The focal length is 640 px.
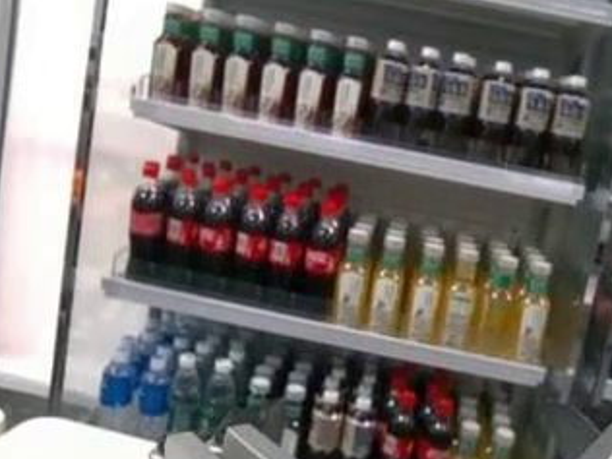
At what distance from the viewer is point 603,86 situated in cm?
114.0

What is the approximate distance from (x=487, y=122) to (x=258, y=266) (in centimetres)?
52.2

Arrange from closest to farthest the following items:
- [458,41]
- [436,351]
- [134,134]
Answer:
[436,351]
[458,41]
[134,134]

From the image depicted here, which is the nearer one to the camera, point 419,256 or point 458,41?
point 419,256

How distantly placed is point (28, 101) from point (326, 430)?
1.335 m

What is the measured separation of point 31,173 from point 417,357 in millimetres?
1339

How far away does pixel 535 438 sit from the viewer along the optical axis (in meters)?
1.166

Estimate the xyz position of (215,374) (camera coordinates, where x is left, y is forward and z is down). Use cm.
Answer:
(17.5, 129.5, 29.0)

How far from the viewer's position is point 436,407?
1230 millimetres

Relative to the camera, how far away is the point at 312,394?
1.347 metres

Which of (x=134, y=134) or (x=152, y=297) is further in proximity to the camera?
(x=134, y=134)

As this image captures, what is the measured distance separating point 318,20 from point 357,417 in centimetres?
91.1

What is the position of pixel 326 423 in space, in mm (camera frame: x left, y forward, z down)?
(-43, 1252, 382)

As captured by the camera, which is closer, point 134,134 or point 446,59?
point 446,59

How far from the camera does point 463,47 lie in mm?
1444

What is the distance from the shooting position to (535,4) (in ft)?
3.783

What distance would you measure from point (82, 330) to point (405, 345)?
812mm

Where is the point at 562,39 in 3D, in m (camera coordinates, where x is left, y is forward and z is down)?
(-0.538, 1.295, -0.397)

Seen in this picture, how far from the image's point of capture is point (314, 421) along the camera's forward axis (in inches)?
49.64

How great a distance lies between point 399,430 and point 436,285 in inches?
11.63

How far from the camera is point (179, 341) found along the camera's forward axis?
1.445 meters

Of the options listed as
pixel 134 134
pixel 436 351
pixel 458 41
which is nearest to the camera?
pixel 436 351

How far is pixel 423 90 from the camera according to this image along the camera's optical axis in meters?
1.212
